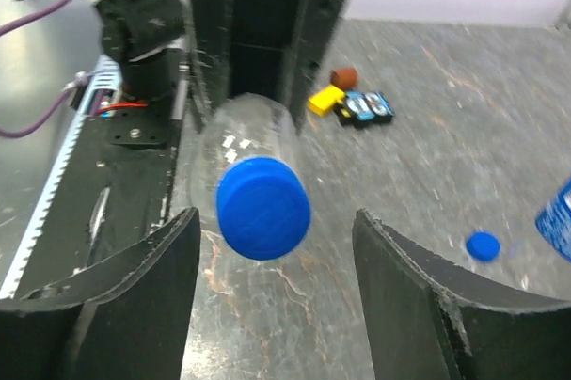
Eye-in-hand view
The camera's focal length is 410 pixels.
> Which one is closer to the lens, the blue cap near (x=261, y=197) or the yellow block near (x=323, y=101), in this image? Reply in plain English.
That's the blue cap.
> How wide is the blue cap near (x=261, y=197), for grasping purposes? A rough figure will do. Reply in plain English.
3 cm wide.
